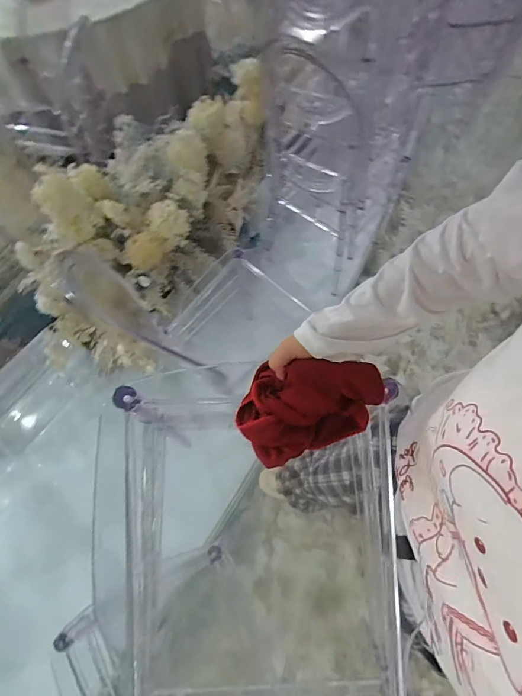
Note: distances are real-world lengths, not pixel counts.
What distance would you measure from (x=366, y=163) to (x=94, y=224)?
0.944 metres

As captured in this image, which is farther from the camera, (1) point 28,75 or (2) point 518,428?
(1) point 28,75

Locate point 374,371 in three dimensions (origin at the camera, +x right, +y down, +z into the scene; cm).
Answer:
(12.4, 2.6, 39.1)

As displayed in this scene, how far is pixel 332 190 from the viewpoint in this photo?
1150 millimetres

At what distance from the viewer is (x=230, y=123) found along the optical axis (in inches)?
71.82

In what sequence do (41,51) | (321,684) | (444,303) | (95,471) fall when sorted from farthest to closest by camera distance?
(41,51) → (95,471) → (321,684) → (444,303)

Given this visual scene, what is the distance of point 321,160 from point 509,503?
49.74 inches

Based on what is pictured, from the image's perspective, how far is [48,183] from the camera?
3.888 ft

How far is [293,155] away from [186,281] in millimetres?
614

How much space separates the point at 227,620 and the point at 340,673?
14.46 inches

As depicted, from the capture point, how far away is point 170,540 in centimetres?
118.3

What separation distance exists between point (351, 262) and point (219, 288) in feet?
1.780

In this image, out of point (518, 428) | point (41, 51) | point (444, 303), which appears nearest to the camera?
point (518, 428)

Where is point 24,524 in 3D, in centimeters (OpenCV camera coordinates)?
(-83.9, 62.7, 127.7)

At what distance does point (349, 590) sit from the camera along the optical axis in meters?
1.148

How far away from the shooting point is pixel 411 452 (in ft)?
1.261

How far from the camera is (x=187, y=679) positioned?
1.056 meters

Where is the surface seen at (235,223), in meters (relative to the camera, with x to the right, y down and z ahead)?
(-0.110, -0.546, 1.577)

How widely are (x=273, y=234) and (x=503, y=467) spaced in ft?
5.205

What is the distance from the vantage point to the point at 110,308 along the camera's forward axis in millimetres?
1355

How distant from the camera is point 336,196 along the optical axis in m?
1.168

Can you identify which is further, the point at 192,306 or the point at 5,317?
the point at 5,317

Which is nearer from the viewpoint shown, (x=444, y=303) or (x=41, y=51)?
(x=444, y=303)
